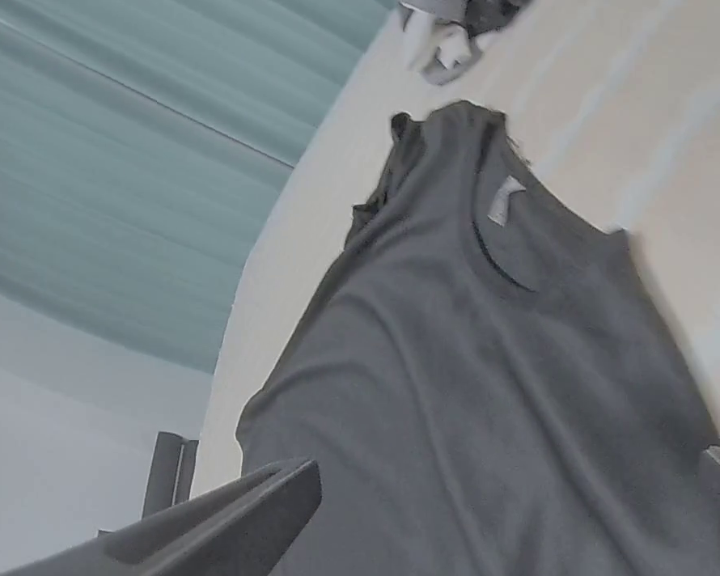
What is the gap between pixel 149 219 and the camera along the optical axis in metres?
2.06

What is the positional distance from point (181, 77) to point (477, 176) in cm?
172.2

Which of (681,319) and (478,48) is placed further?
(478,48)

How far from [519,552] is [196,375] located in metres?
2.91

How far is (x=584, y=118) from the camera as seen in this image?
206 millimetres

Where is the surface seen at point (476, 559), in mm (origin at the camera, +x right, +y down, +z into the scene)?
(48, 133, 180)

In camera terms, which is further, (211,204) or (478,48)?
(211,204)

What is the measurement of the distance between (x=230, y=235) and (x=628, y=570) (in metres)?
2.17

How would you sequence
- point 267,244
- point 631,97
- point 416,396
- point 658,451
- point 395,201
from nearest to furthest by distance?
point 658,451 → point 631,97 → point 416,396 → point 395,201 → point 267,244

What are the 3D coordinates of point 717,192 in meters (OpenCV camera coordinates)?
(0.134, -0.036, 0.118)

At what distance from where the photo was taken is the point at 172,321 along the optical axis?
2518 millimetres

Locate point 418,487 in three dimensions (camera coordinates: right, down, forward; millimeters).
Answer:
(30, 120, 242)

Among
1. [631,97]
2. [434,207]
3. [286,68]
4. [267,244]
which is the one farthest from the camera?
[286,68]

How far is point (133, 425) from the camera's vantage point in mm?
2416

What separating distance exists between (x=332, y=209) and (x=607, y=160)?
21.21 inches

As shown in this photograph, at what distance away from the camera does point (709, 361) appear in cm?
10.8

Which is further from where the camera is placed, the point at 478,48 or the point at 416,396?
the point at 478,48

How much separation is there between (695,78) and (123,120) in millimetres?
2081

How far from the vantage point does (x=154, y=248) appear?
7.133ft

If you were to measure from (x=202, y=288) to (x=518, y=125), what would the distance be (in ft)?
7.57

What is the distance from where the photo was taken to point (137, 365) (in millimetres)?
2617

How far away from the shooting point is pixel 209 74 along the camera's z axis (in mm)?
1593

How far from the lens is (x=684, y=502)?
0.10 m
